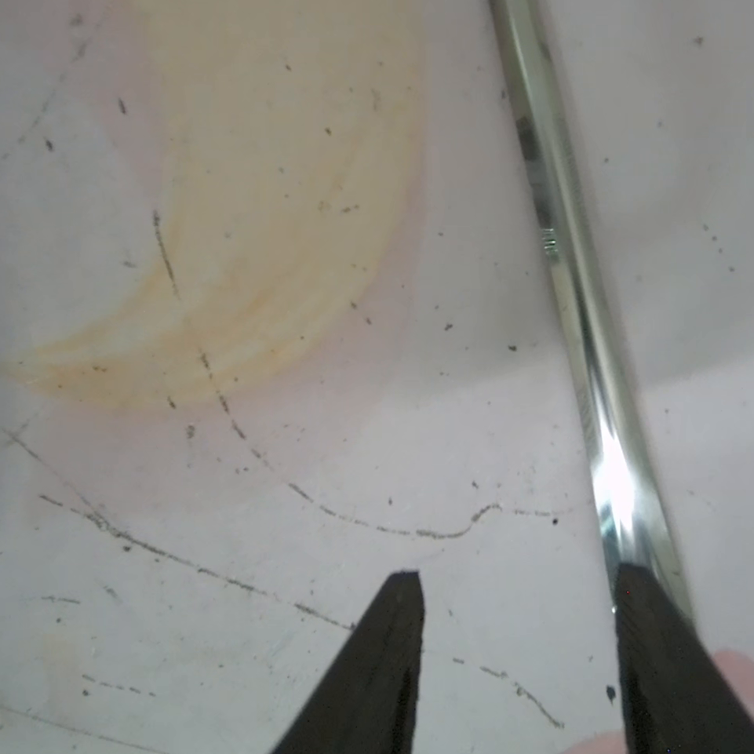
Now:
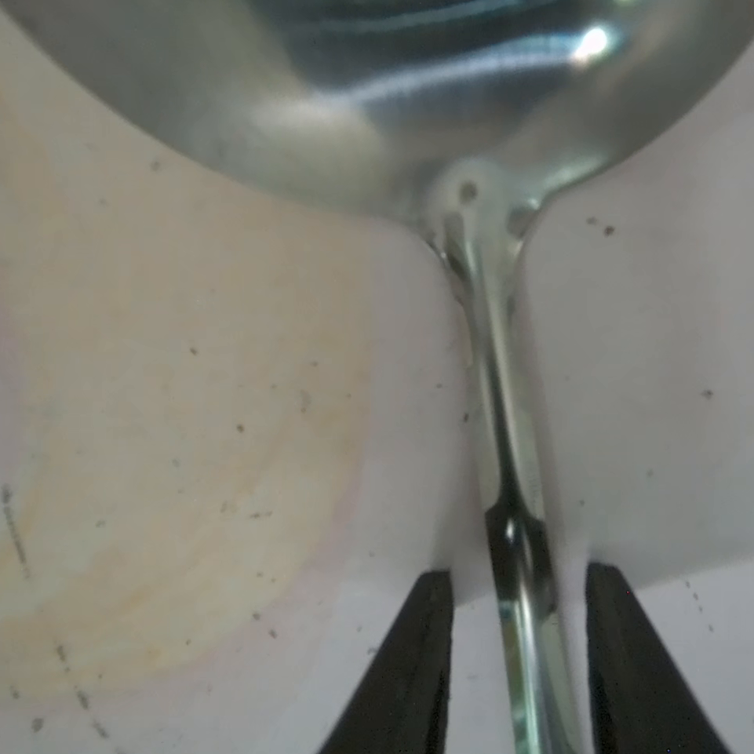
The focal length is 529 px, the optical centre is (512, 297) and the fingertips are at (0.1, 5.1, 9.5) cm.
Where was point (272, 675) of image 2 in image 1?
[370, 360]
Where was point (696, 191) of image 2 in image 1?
out of view
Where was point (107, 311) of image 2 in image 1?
[222, 43]
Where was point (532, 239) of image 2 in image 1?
out of view
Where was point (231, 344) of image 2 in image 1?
[316, 56]
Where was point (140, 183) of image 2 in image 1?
out of view
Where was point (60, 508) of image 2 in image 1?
[197, 224]
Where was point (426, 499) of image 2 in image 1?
[479, 175]
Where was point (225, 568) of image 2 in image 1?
[325, 263]
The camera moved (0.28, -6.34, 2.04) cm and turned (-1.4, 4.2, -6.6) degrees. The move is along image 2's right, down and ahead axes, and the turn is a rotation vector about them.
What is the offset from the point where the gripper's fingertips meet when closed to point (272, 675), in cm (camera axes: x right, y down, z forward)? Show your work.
Match in image 1: (370, 360)
Lens distortion: small
With the camera's turn undone = (370, 360) rotated by (1.4, -4.2, 6.6) degrees = (322, 329)
Parallax in y = 329 - 675 = -346 px
Pixels from centre = 329 - 297 = 32 px
Depth = (focal length * move down - pixels from centre * move ahead) / parallax = (529 * (-6.34) - 32 * 2.04) / (-346) = (-3353.86 - 65.28) / (-346) = -3419.14 / (-346) = 9.9 cm
Right of the camera: about -4.5 cm
Down from the camera: about 6.6 cm
Offset = (right, down, depth) - fingertips = (-4.5, 6.6, 9.9) - (0.1, 5.1, 9.5) = (-4.6, 1.5, 0.4) cm
Between the fingers? maybe
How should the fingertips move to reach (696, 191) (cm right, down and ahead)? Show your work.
Match in image 1: out of view, so can't triangulate
Estimated depth: about 8.3 cm
Right of the camera = (x - centre x) * depth / focal length = (696 - 512) * 8.3 / 529 = 2.9 cm
Down from the camera = (y - centre y) * depth / focal length = (191 - 297) * 8.3 / 529 = -1.7 cm
Offset = (right, down, depth) - fingertips = (2.9, -1.7, 8.3) - (0.1, 5.1, 9.5) = (2.8, -6.8, -1.2) cm
Between the fingers? no
